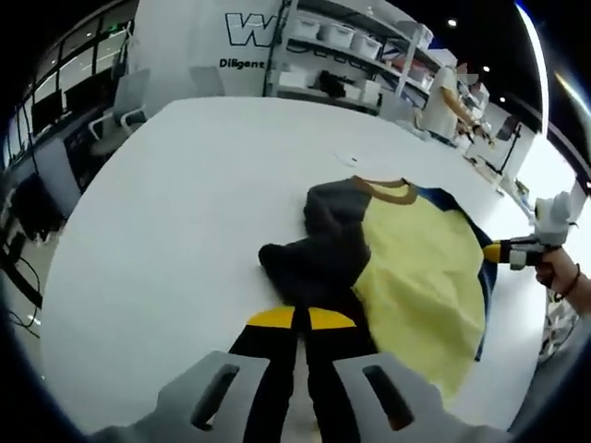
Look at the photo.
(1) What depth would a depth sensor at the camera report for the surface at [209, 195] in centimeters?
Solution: 21.1
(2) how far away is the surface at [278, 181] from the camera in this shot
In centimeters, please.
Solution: 25.5
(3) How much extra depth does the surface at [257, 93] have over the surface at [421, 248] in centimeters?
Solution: 177.3
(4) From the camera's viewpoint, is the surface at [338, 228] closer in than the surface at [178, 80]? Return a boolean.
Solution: True
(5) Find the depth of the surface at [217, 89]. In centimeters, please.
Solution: 137.1
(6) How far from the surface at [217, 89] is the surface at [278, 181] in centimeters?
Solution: 175.0
